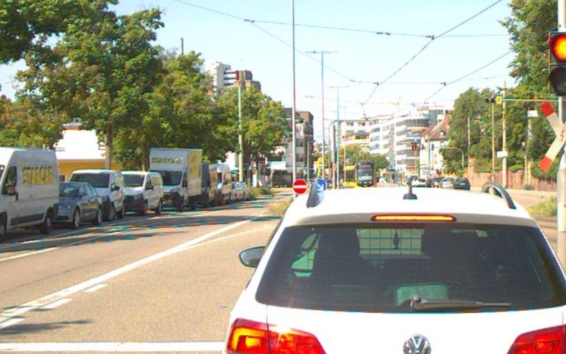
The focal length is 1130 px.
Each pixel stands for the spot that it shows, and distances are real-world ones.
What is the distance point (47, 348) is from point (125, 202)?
37607mm

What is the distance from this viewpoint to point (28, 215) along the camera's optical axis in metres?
33.0

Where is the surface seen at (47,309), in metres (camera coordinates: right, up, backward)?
(-2.72, -1.47, -13.41)

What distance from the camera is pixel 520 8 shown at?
192 feet

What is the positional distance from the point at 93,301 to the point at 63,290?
162cm

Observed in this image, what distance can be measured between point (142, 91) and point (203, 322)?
151ft

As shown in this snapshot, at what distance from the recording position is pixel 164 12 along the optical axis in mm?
57427

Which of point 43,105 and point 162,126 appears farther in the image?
point 162,126

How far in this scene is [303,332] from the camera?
4901 millimetres

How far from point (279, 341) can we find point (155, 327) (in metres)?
6.99

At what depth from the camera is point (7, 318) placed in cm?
1250

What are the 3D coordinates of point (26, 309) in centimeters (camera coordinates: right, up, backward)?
(-296, -147, -1339)

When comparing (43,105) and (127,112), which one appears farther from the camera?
(127,112)

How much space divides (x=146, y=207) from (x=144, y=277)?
1335 inches

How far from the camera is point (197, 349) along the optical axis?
10138mm

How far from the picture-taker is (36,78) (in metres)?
46.9

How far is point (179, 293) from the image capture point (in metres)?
15.0

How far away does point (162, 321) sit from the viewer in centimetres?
1206

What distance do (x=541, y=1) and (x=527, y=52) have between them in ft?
9.21

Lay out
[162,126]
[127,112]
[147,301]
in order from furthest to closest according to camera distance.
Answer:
[162,126] → [127,112] → [147,301]

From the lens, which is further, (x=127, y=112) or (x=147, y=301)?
(x=127, y=112)

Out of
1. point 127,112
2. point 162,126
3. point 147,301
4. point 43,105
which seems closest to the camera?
point 147,301

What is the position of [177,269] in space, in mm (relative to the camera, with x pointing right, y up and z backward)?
(-1740, -1461, -19088)
